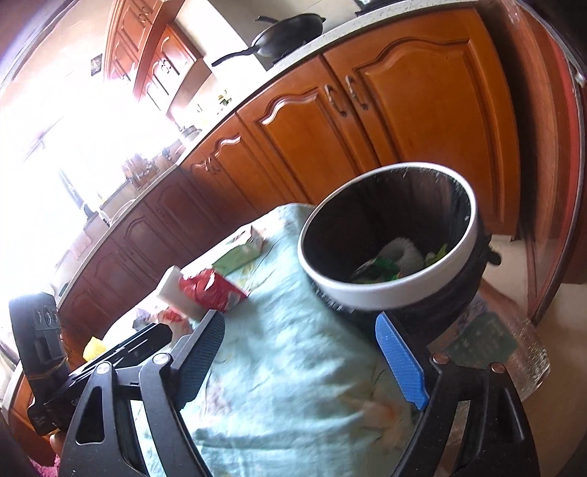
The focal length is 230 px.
Work out how far the surface at (310, 253) is from the camera's viewpoint. Reply in plain English. Close to 25.2 cm.
Tell me the distance from the camera to the surface at (327, 289). Reply in plain English. Looks like 19.5 cm.
Along the viewing direction, how far away is the surface at (311, 95)? Reply in plain English. The surface at (311, 95) sits about 54.9 cm away.
the depth at the surface at (323, 212)? Reply in plain English. I'd estimate 29.0 cm.
Where along the depth axis is the surface at (141, 101), counting from the camera? Reply in plain English. About 133.9 cm from the camera.
how far away is the surface at (154, 118) from the camera in this shot
Reply in plain English. 148.5 cm, roughly.
